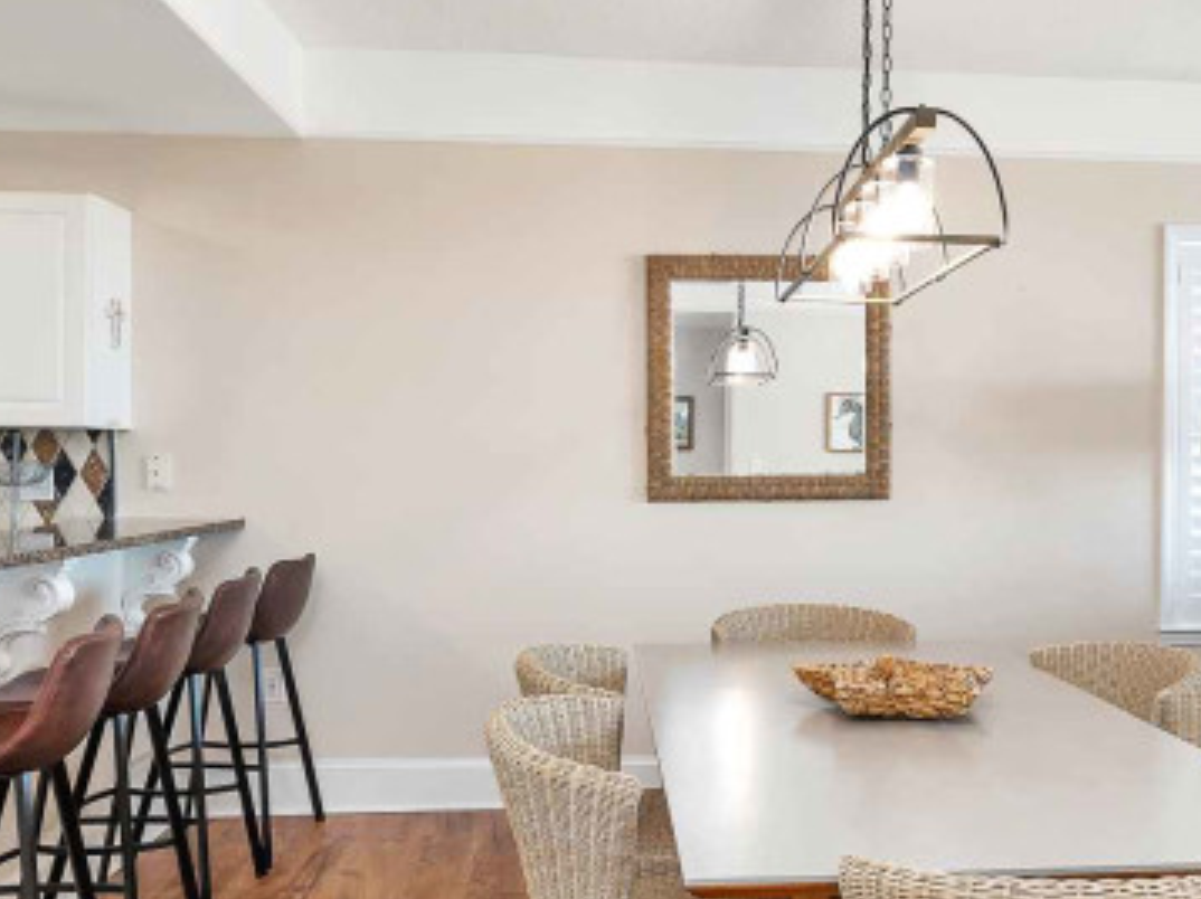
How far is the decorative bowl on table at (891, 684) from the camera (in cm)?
228.3
